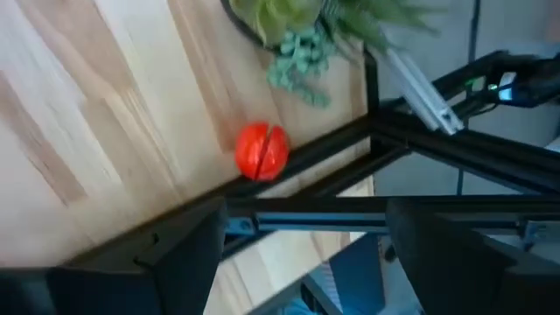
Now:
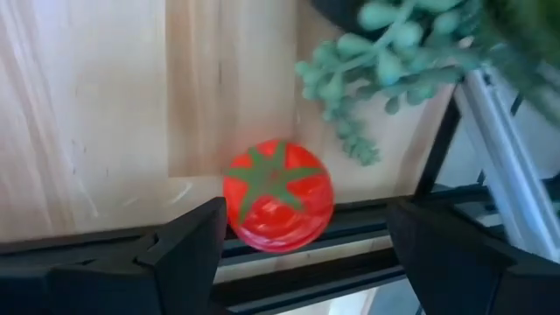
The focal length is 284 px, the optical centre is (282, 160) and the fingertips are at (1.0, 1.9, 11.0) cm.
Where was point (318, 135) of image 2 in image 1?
[290, 102]
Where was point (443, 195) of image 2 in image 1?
[387, 106]
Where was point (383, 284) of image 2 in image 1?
[374, 172]
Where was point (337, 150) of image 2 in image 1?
[304, 105]
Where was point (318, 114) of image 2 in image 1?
[285, 91]
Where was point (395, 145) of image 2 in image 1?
[339, 88]
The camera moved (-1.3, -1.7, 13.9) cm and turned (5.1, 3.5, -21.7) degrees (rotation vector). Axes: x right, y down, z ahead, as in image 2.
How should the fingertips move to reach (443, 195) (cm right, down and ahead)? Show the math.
In image 1: (387, 106)
Lens distortion: small
With the camera's turn undone = (387, 106) rotated by (-5.1, -3.5, 21.7) degrees = (375, 170)
Parallax in x = 375 - 443 = -68 px
Pixels from centre = 375 - 282 = 93 px
Depth = (focal length × move right - pixels from centre × move ahead) / parallax = (284 × (-1.3) - 93 × 13.9) / (-68) = (-369.2 - 1292.7) / (-68) = -1661.9 / (-68) = 24.4 cm
Right of the camera = (x - centre x) × depth / focal length = (443 - 282) × 24.4 / 284 = 13.8 cm
Down from the camera = (y - centre y) × depth / focal length = (195 - 160) × 24.4 / 284 = 3.0 cm
From the fingertips = (right, down, depth) - fingertips = (13.8, 3.0, 24.4) - (1.0, 1.9, 11.0) = (12.8, 1.1, 13.4) cm
Would closing now pinch that exact spot? no
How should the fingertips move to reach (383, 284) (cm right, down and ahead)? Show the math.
In image 1: (374, 172)
Lens distortion: small
With the camera's turn undone = (374, 172) rotated by (-5.1, -3.5, 21.7) degrees = (341, 226)
Parallax in y = 226 - 284 = -58 px
Pixels from centre = 226 - 160 = 66 px
Depth = (focal length × move down - pixels from centre × move ahead) / parallax = (284 × (-1.7) - 66 × 13.9) / (-58) = (-482.8 - 917.4) / (-58) = -1400.2 / (-58) = 24.1 cm
Right of the camera ≈ 8.7 cm
Down from the camera ≈ 10.6 cm
From the fingertips = (right, down, depth) - fingertips = (8.7, 10.6, 24.1) - (1.0, 1.9, 11.0) = (7.7, 8.7, 13.1) cm
Would closing now pinch that exact spot? no
